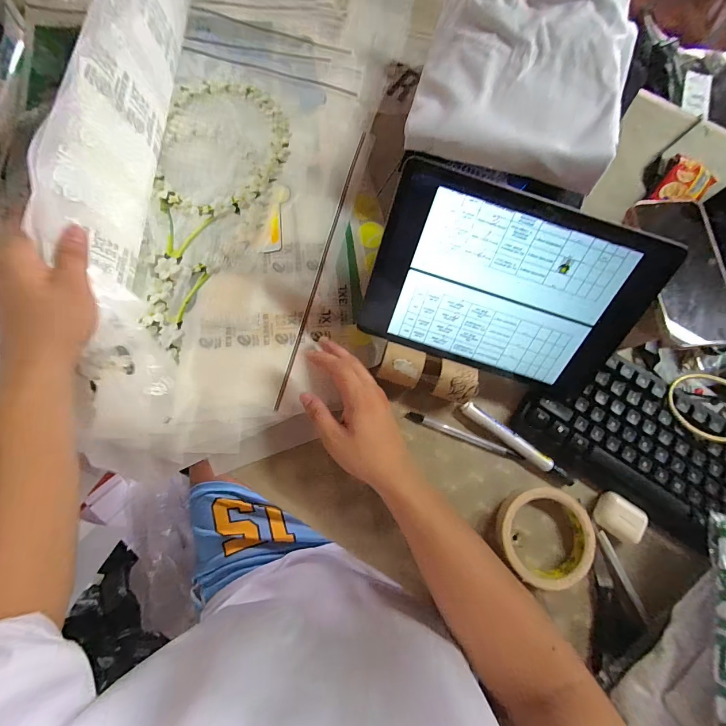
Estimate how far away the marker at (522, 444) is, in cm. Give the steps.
Edges: (461, 405), (572, 484)
Real size across the line of sight ~ 15.1 cm
Apparent size = sqrt((572 - 461)**2 + (484 - 405)**2) = 136 px
Focal length ~ 330 px
Distance = focal length * real size / apparent size = 330 * 15.1 / 136 = 36.6 cm
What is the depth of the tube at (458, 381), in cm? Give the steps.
Edges: (438, 378), (477, 390)
Real size across the line of sight ~ 4.5 cm
Apparent size = sqrt((477 - 438)**2 + (390 - 378)**2) = 41 px
Distance = focal length * real size / apparent size = 330 * 4.5 / 41 = 36.2 cm
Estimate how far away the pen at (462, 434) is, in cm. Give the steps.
Edges: (405, 414), (519, 457)
Real size across the line of sight ~ 13.6 cm
Apparent size = sqrt((519 - 405)**2 + (457 - 414)**2) = 122 px
Distance = focal length * real size / apparent size = 330 * 13.6 / 122 = 36.8 cm
